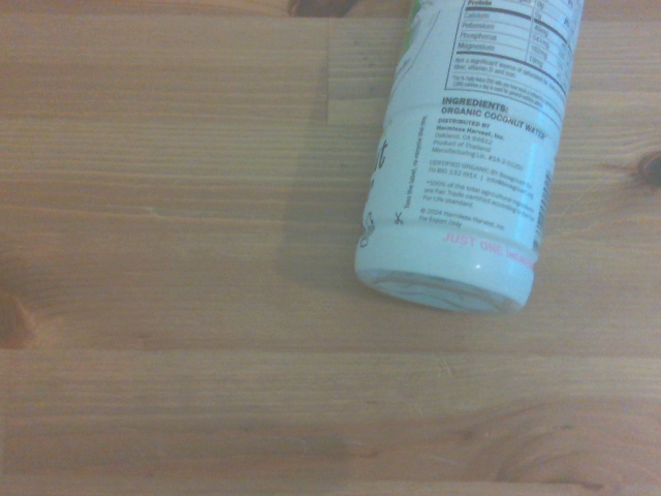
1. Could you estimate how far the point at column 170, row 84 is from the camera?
0.280 metres
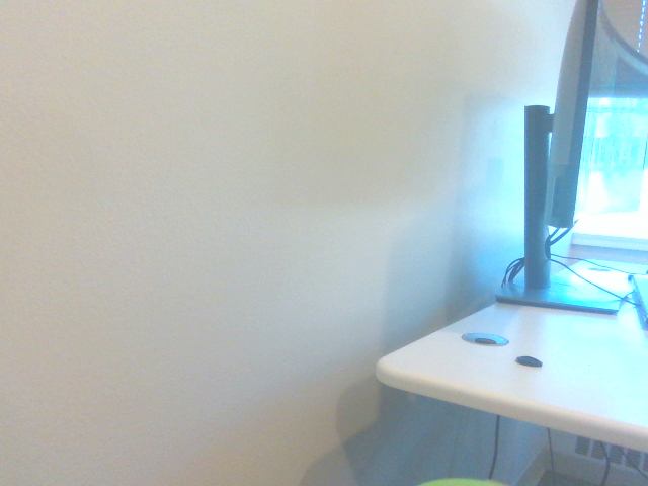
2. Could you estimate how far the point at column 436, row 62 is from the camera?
1.015 metres
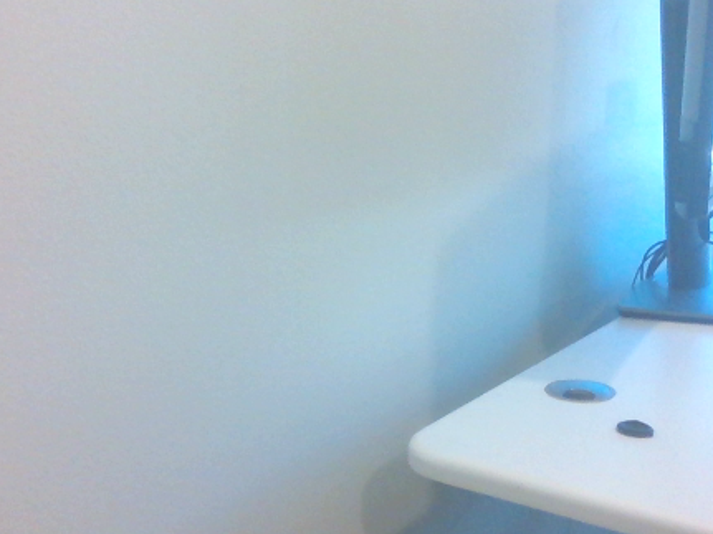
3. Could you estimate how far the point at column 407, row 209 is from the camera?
0.973 metres
